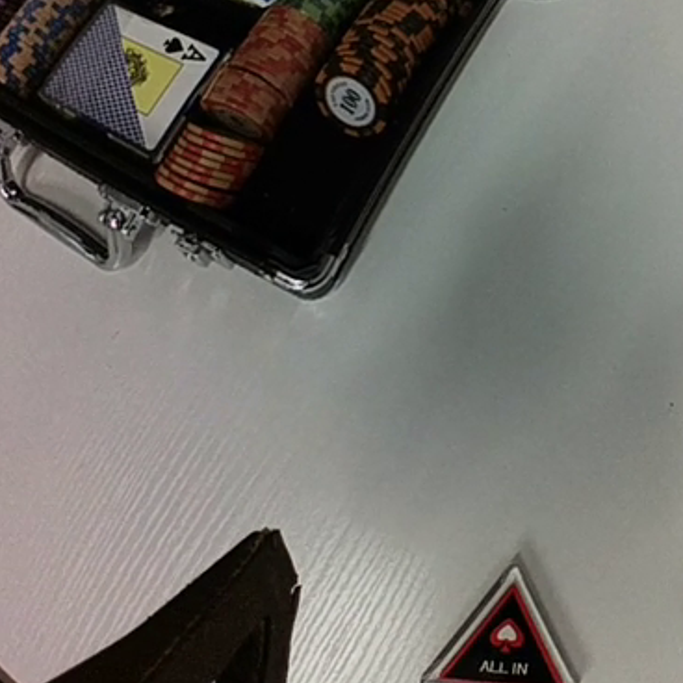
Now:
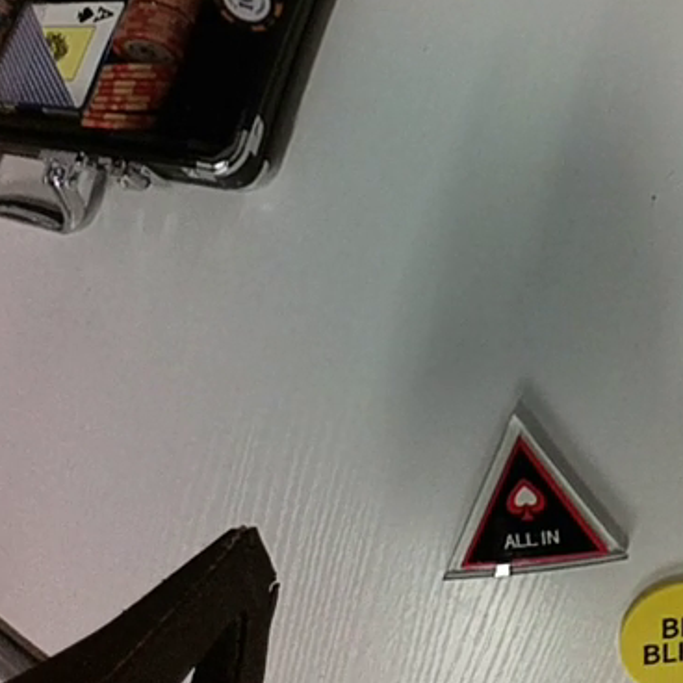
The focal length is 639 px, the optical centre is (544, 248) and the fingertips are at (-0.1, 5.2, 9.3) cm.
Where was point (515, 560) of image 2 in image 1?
[486, 681]
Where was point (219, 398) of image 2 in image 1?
[237, 482]
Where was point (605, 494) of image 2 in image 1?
[571, 642]
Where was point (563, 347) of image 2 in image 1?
[566, 517]
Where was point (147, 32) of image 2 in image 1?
[246, 108]
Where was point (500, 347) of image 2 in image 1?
[513, 505]
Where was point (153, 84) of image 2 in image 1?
[240, 164]
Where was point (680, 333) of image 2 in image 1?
[663, 523]
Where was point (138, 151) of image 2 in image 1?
[214, 234]
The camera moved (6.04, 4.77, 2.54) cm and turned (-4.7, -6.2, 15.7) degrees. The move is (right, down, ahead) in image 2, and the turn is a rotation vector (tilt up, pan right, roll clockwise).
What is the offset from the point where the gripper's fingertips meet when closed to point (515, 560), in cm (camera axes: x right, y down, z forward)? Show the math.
Same point in image 1: (486, 681)
Lens distortion: too large to triangulate
Depth: about 22.1 cm
Right of the camera: about -1.1 cm
Down from the camera: about 11.7 cm
From the fingertips = (right, down, depth) - fingertips = (-1.1, 11.7, 22.1) - (-0.1, 5.2, 9.3) = (-1.0, 6.5, 12.8) cm
Between the fingers? no
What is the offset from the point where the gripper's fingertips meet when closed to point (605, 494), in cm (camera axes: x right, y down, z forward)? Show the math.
Same point in image 1: (571, 642)
Lens distortion: too large to triangulate
Depth: about 23.3 cm
Right of the camera: about 2.4 cm
Down from the camera: about 9.5 cm
From the fingertips = (right, down, depth) - fingertips = (2.4, 9.5, 23.3) - (-0.1, 5.2, 9.3) = (2.5, 4.3, 14.0) cm
Between the fingers? no
